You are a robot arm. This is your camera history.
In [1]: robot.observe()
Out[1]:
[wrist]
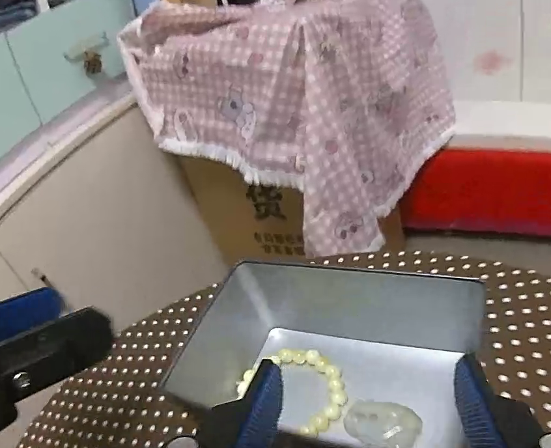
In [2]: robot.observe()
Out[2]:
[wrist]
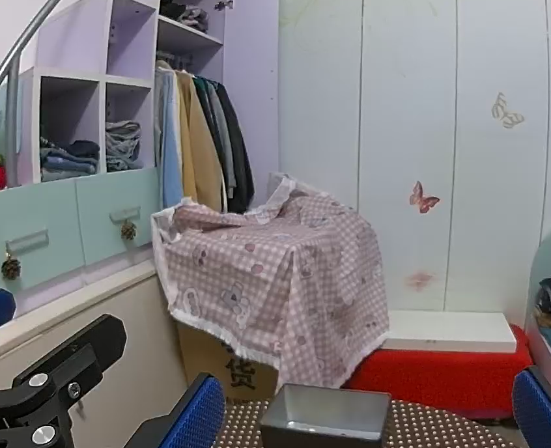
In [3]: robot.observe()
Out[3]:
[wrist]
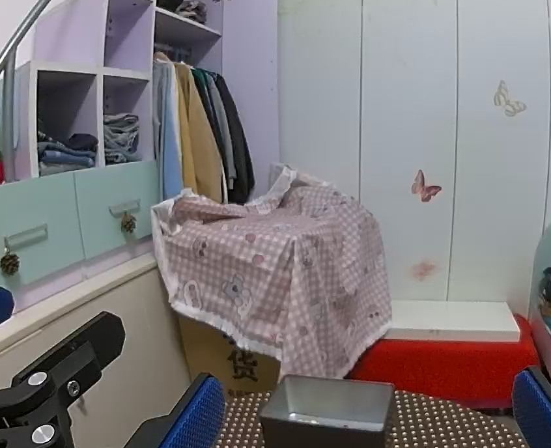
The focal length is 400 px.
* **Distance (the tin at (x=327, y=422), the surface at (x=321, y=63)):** 157.0 centimetres.
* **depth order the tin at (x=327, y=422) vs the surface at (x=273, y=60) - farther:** The surface at (x=273, y=60).
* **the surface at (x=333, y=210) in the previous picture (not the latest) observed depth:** 150.8 centimetres.
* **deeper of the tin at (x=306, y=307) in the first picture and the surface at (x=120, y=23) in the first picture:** The surface at (x=120, y=23) in the first picture.
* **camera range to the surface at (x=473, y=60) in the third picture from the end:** 118.9 centimetres.
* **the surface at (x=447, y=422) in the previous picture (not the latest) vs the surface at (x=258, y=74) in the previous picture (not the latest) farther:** The surface at (x=258, y=74) in the previous picture (not the latest).
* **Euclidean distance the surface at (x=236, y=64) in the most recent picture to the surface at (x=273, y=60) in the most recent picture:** 16.3 centimetres.
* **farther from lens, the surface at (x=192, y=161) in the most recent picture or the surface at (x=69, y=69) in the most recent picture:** The surface at (x=192, y=161) in the most recent picture.
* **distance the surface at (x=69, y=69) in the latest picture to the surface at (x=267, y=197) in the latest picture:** 93.7 centimetres.
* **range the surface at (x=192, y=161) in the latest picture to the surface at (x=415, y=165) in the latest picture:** 89.0 centimetres.
